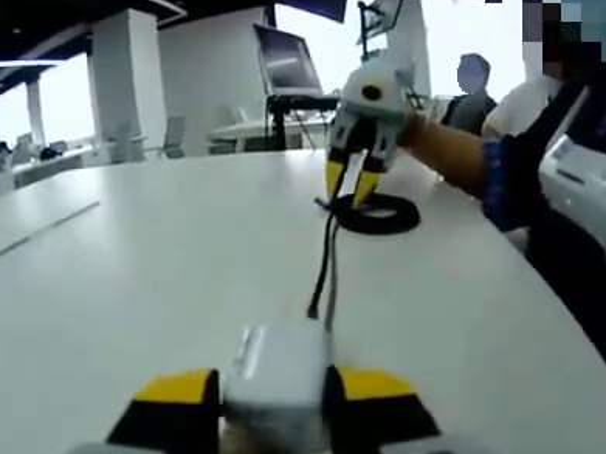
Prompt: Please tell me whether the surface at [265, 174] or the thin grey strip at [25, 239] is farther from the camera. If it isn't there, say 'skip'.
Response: The surface at [265, 174]

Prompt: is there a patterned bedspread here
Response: No

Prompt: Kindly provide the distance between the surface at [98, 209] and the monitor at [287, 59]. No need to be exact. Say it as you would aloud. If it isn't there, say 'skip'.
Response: Seventy-seven centimetres

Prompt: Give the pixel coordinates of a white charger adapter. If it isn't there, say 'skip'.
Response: [281, 381]

